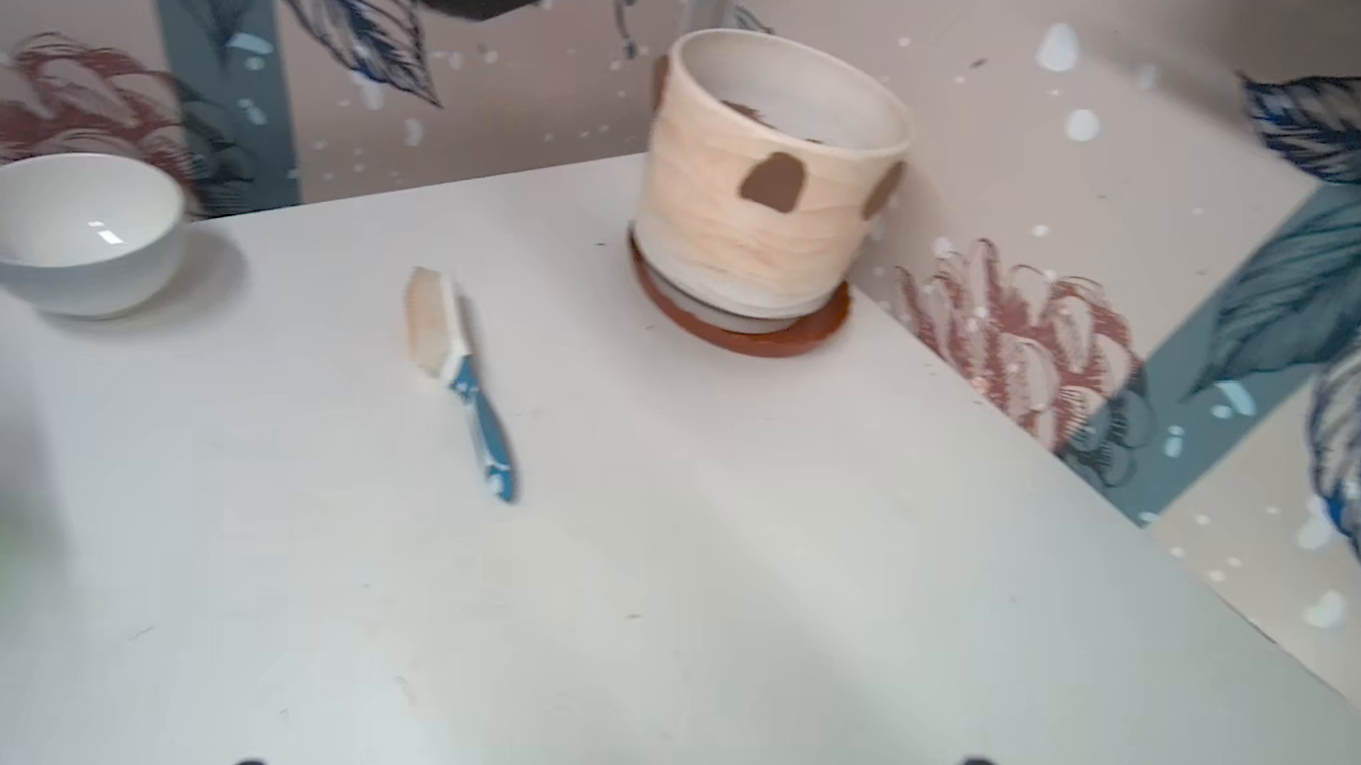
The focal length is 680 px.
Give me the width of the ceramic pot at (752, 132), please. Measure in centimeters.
From the image, the width of the ceramic pot at (752, 132) is estimated at 18.1 centimetres.
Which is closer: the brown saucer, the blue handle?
Comparing the brown saucer and the blue handle, the smaller distance from the camera belongs to the blue handle.
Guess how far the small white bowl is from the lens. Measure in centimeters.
Along the camera's viewing axis, the small white bowl is 44.9 centimetres out.
